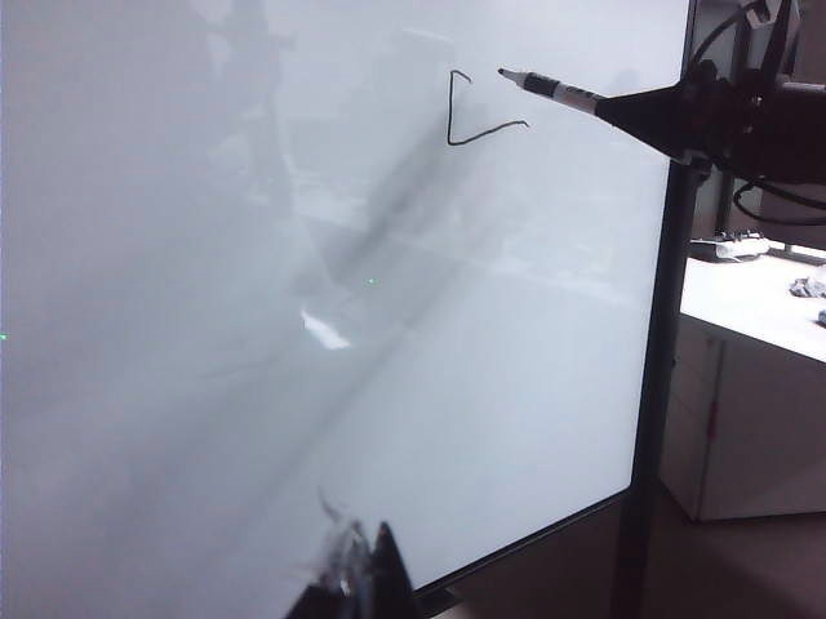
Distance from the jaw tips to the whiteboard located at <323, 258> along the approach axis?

roughly 36 centimetres

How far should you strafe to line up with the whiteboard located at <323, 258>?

7 centimetres to the left

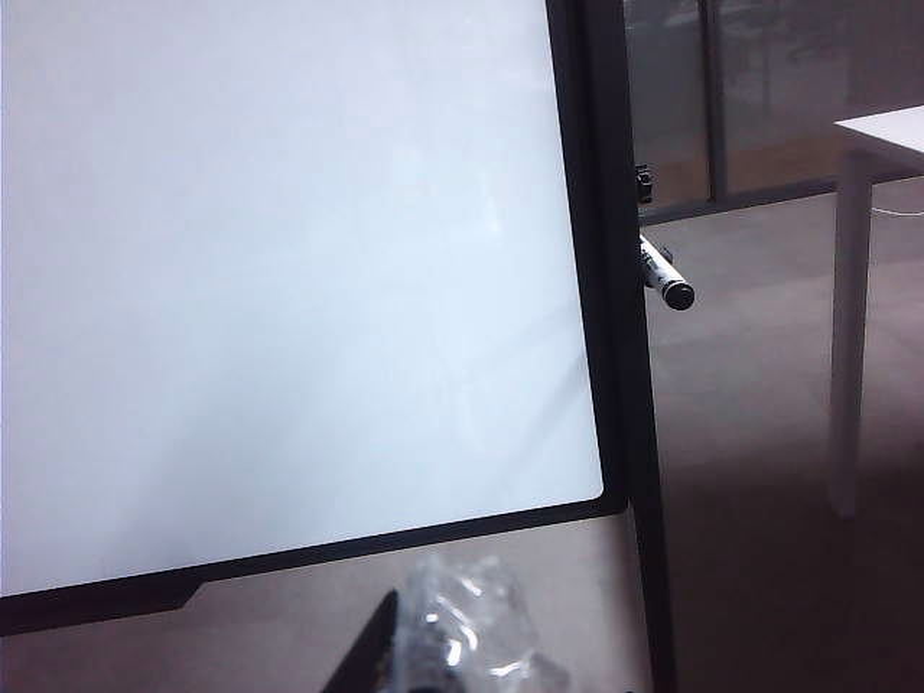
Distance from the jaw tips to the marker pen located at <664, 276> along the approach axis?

roughly 30 centimetres

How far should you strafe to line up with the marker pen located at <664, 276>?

12 centimetres to the right

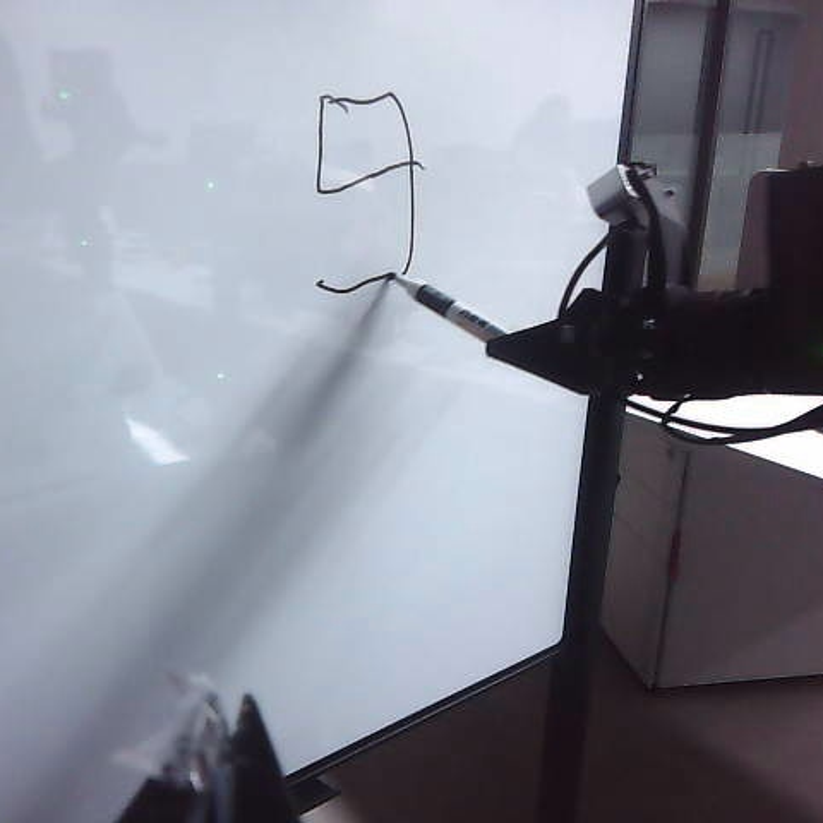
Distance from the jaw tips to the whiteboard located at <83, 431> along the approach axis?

roughly 32 centimetres

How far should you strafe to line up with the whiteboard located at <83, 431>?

12 centimetres to the left

